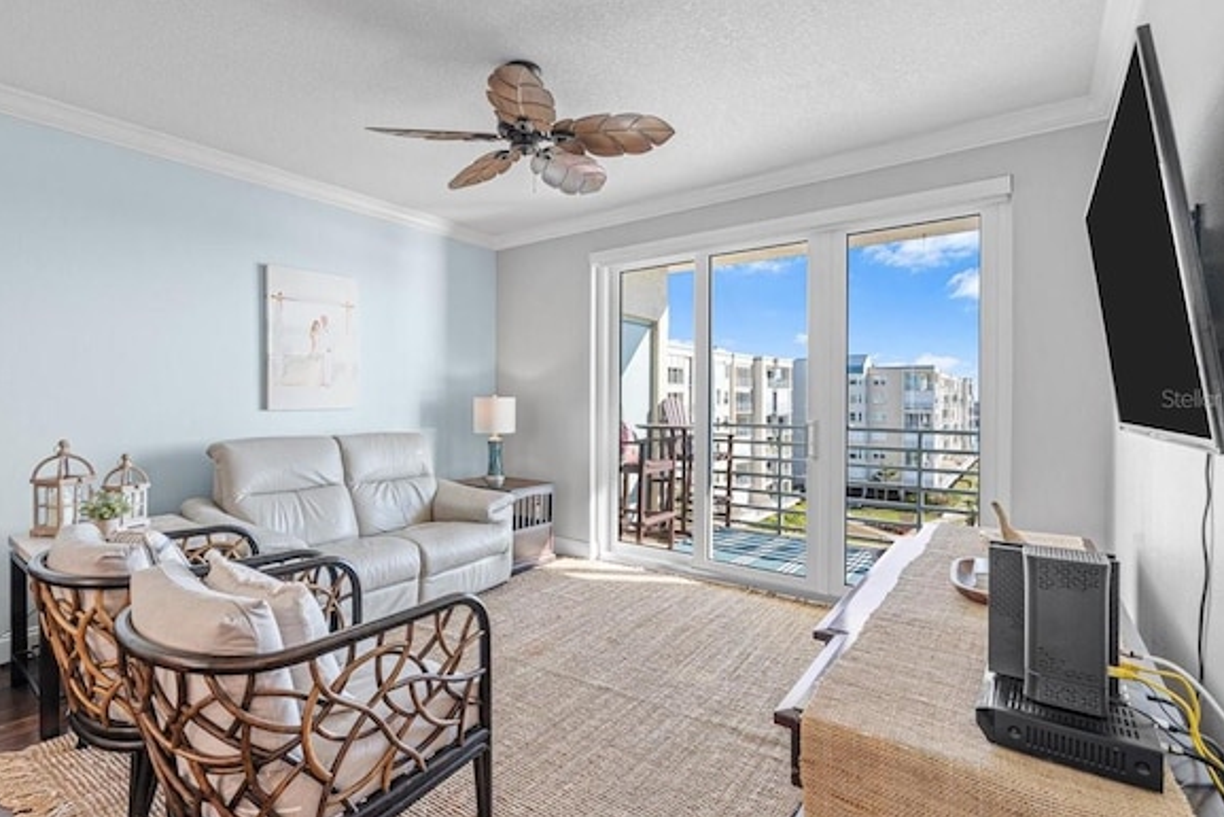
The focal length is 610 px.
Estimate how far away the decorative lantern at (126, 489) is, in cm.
271.9
